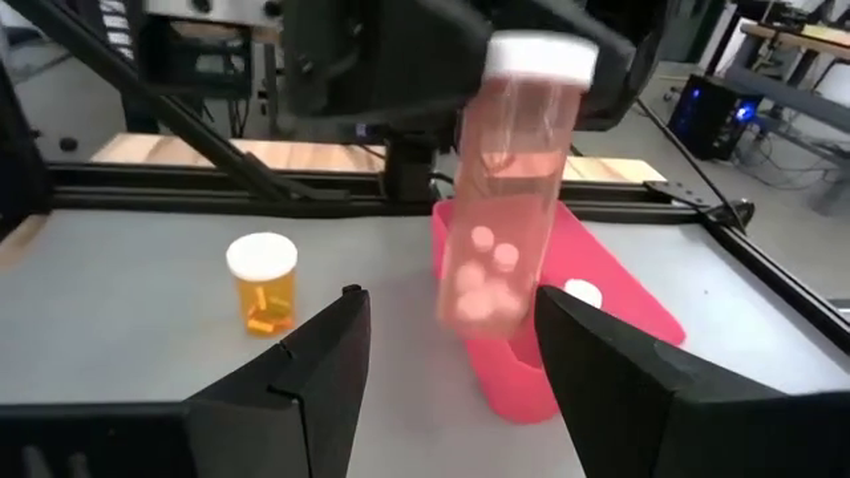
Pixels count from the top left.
Required end-effector translation to the red bin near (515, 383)?
[a] left 44 millimeters; up 112 millimeters; forward 109 millimeters
[b] right 44 millimeters; up 112 millimeters; forward 109 millimeters
[c] left 44 millimeters; down 112 millimeters; forward 109 millimeters
[d] right 44 millimeters; down 112 millimeters; forward 109 millimeters
d

How distant is the orange medicine bottle from the gripper fingertips?
[a] 124 millimeters
[b] 212 millimeters
b

